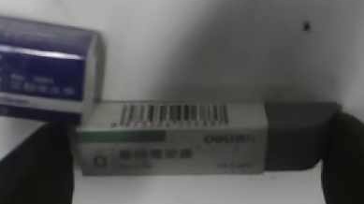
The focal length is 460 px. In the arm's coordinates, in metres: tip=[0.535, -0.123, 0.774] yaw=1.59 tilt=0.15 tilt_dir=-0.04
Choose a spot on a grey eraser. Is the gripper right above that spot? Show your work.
Grey eraser: at (202, 137)
Spot straight below the gripper: (199, 154)
Error right in the image ≈ 0.001 m
Error up in the image ≈ 0.010 m
Image right, in the arm's axes = (cos(yaw), sin(yaw)) = (cos(1.59), sin(1.59)) = (-0.019, 1.000)
Image up, in the arm's axes = (-sin(yaw), cos(yaw)) = (-1.000, -0.019)
Move = error right * image right + error up * image up = 0.001 * (-0.019, 1.000) + 0.010 * (-1.000, -0.019) = (-0.010, 0.001) m
Goal = tip + move = (0.535, -0.123) + (-0.010, 0.001) = (0.525, -0.122) m
Distance to move = sqrt((-0.010)^2 + 0.001^2) = 0.010 m
Lined up (within 0.02 m)? 0.010 < 0.02, so yes
